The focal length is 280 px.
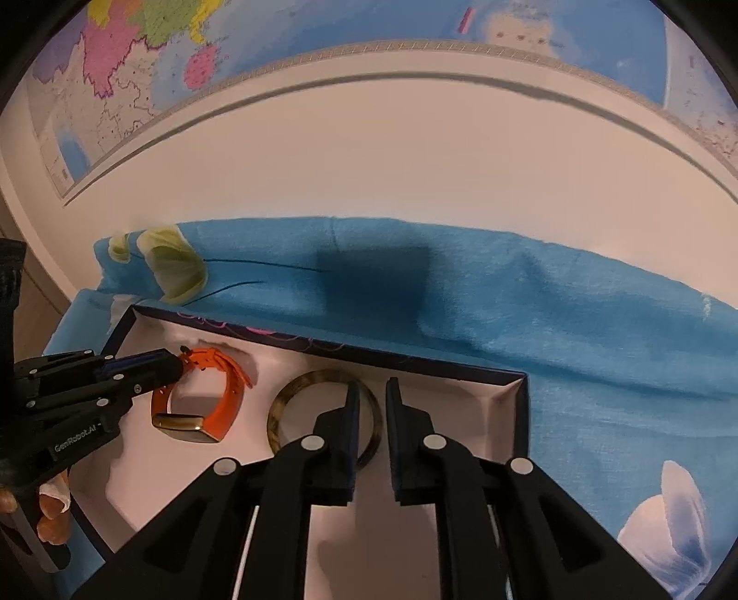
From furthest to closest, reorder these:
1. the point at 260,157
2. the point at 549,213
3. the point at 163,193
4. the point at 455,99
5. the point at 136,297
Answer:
the point at 136,297
the point at 163,193
the point at 260,157
the point at 549,213
the point at 455,99

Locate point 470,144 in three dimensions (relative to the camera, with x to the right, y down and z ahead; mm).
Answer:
(53, -93, 124)

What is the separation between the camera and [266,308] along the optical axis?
0.23m

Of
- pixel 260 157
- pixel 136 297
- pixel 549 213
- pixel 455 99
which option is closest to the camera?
pixel 455 99

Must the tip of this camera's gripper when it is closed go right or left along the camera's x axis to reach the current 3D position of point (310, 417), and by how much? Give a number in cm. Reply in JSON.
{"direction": "left", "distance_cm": 3.4}

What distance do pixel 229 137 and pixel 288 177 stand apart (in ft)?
0.18

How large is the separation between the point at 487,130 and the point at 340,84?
0.08 meters

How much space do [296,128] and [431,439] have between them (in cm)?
17.5

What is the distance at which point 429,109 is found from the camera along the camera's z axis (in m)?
0.11

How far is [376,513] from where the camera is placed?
113 mm

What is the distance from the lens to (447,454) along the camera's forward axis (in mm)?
67

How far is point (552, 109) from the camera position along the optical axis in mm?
90

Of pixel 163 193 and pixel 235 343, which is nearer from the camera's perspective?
pixel 235 343

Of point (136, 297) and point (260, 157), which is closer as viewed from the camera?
point (260, 157)

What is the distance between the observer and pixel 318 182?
0.553 ft

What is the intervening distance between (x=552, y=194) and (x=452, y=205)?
63 millimetres

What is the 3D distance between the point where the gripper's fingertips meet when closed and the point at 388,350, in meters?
0.02

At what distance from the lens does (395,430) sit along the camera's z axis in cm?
8.3

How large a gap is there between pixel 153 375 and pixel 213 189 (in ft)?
0.50

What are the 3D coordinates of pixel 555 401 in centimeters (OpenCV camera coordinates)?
(10.5, 4.7, 13.2)

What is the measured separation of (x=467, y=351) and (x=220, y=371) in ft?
0.57

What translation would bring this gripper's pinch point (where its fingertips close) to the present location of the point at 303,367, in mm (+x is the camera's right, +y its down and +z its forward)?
(-39, -9, 27)

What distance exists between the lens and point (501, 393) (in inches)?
5.16

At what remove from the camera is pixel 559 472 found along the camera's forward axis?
4.27 inches

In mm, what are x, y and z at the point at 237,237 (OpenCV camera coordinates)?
(-108, -66, 204)

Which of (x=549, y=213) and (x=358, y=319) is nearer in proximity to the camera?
(x=549, y=213)

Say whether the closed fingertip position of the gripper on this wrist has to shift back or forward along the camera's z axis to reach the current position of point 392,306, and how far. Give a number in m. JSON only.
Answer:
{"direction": "forward", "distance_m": 0.063}
